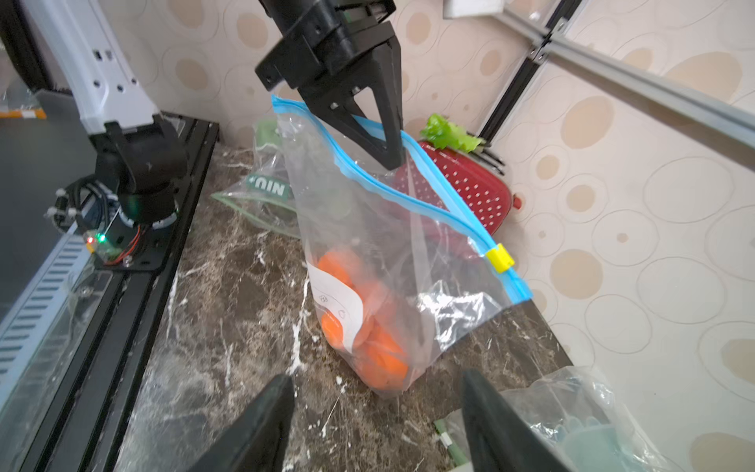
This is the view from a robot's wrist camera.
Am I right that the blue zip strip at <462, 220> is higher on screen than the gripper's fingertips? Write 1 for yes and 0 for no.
1
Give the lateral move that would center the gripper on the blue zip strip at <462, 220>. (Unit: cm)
6.0 cm to the right
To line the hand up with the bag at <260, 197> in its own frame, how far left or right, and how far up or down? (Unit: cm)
18.9 cm to the left, 5.2 cm down
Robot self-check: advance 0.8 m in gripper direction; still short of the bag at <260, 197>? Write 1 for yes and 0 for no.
0
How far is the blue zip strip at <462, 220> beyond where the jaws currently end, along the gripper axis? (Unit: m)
Roughly 0.112 m
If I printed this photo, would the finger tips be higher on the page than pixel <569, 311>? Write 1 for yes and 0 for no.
0
